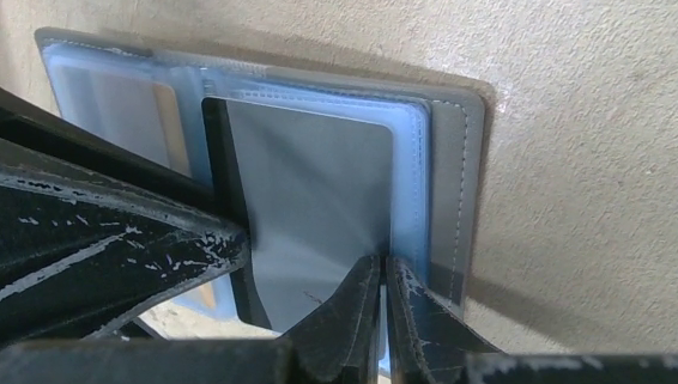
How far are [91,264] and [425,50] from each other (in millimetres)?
98

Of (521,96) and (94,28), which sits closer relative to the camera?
(521,96)

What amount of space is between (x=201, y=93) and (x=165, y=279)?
54 millimetres

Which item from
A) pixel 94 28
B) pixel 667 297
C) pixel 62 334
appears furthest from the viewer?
pixel 94 28

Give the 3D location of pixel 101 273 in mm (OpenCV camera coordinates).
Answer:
(-59, 20, 136)

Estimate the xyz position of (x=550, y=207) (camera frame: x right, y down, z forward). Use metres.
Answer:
(0.051, 0.004, 0.122)

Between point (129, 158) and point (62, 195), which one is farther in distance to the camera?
point (129, 158)

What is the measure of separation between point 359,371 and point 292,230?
0.095m

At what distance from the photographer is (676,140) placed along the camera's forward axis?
0.100m

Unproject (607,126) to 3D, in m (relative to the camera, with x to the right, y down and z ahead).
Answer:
(0.058, -0.014, 0.107)

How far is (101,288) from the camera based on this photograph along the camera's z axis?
13.9 cm

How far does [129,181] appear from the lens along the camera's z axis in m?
0.147

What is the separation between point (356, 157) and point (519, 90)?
0.046 metres

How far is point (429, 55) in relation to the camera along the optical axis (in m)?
0.125

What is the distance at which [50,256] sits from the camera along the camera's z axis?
0.420 feet

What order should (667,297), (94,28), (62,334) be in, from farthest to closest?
(94,28), (62,334), (667,297)

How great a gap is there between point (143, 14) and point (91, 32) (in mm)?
33

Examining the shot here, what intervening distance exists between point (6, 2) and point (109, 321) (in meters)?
0.164

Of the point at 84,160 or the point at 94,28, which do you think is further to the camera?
the point at 94,28

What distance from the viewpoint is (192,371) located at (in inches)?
1.31

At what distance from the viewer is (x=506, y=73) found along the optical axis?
0.379 ft

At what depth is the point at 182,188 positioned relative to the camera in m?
0.158

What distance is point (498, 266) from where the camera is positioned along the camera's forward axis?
137 mm
